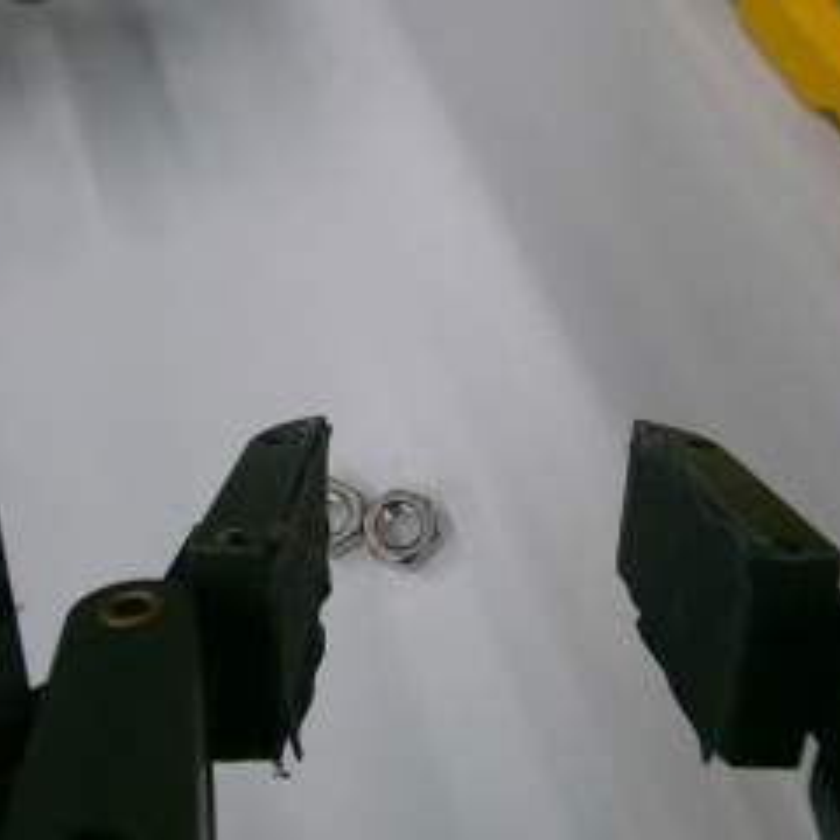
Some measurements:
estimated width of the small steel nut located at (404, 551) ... 2.3 cm
